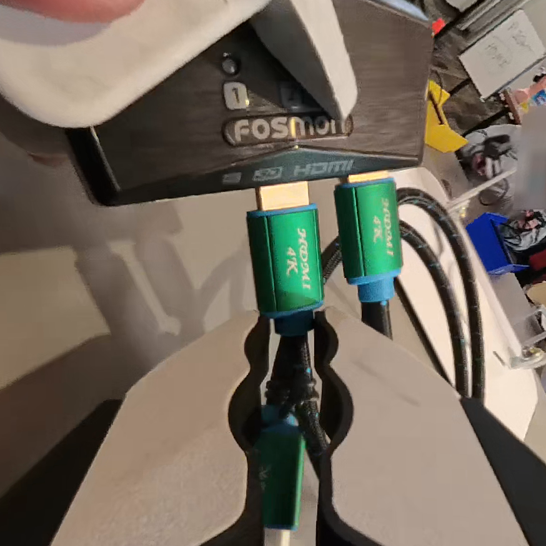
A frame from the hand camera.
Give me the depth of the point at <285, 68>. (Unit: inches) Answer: The point at <285, 68> sits about 4.6 inches away.
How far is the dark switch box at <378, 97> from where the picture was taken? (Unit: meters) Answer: Somewhere near 0.131 meters.
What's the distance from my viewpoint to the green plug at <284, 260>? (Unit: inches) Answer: Depth: 4.8 inches.
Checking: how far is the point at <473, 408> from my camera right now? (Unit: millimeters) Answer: About 88 millimeters.
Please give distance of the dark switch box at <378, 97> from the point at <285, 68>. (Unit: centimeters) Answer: Around 2.7 centimeters.
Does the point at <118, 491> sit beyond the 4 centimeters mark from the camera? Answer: yes
